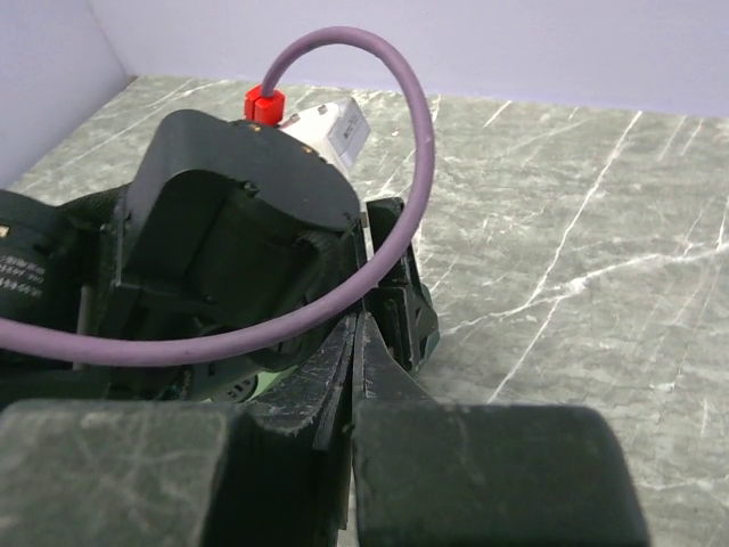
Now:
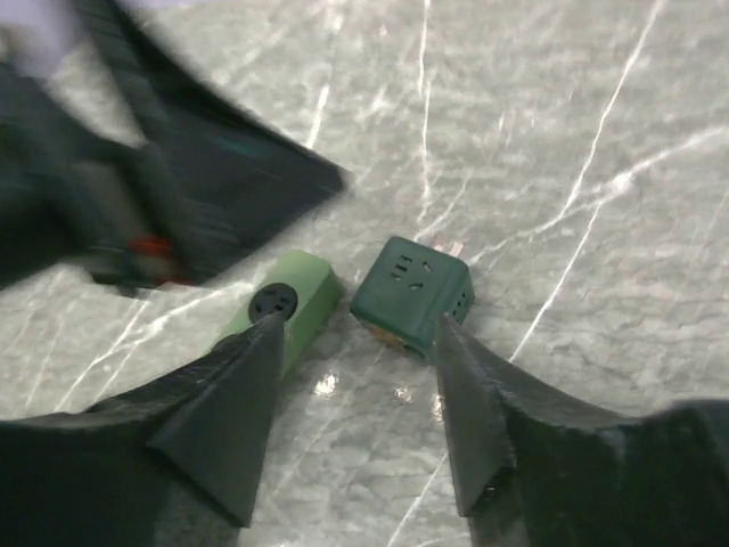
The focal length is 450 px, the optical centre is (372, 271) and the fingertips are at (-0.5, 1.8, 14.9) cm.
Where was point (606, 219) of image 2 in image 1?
[563, 312]
